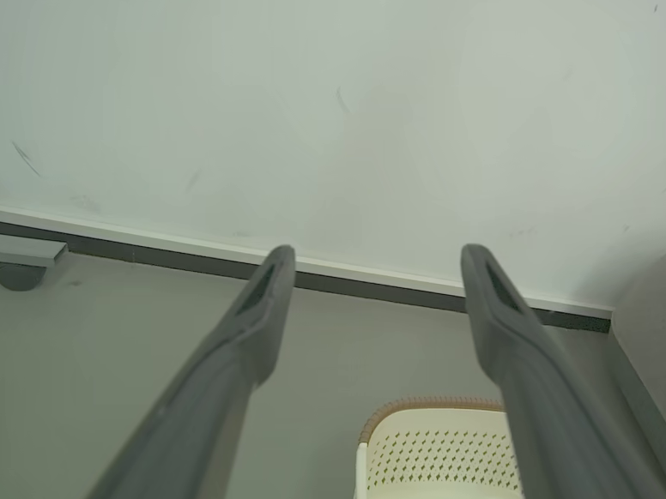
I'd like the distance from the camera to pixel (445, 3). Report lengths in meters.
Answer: Roughly 0.537 meters.
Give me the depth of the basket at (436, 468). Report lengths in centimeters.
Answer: Roughly 52.6 centimeters.
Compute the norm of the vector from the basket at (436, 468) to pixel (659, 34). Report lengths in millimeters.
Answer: Roughly 683 millimeters.
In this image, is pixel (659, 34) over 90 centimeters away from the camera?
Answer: No.
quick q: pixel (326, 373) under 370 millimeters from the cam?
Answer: No.
